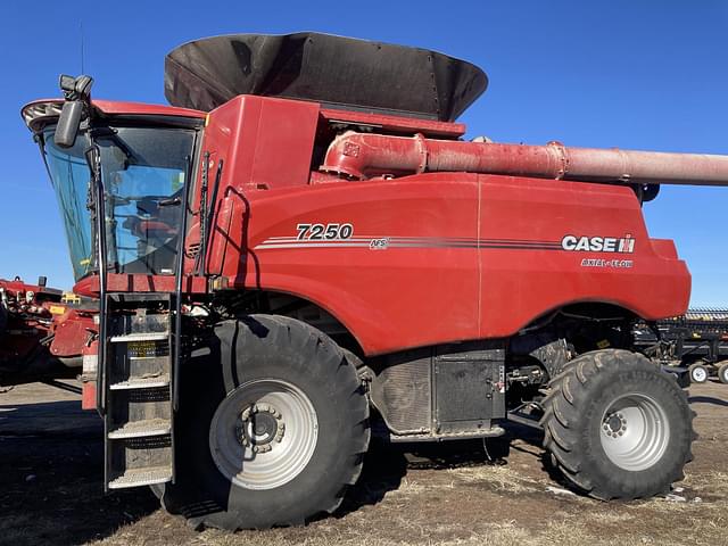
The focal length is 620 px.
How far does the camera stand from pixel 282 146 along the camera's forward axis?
4.65 m

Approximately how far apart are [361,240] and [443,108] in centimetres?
193

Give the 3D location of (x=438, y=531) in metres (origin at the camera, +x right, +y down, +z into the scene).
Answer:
(0.48, 1.66, 3.97)

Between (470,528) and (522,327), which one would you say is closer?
(470,528)

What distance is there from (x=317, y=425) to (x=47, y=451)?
3415 millimetres

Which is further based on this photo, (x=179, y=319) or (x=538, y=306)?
(x=538, y=306)

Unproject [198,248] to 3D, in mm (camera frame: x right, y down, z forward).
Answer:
(-1160, -171, 4332)

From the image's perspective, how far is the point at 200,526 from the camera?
386cm

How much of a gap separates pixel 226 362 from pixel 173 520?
43.8 inches

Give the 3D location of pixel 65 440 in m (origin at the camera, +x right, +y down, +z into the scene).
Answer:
(-3.13, 1.76, 6.48)

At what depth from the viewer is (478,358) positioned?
4891 millimetres

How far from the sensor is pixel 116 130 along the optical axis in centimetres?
443

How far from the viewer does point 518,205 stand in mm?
4965

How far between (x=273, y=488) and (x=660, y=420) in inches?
127

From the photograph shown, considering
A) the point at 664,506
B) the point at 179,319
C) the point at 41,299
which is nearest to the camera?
the point at 179,319

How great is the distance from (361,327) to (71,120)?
2.29 meters

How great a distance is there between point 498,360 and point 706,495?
6.46ft

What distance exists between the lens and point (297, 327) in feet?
13.6

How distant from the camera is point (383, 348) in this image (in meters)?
4.52

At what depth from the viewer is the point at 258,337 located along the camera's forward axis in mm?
4023

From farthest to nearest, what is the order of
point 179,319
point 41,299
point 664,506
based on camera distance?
point 41,299 > point 664,506 > point 179,319

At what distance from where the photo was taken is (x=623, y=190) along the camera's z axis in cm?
548

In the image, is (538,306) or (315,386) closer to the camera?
(315,386)
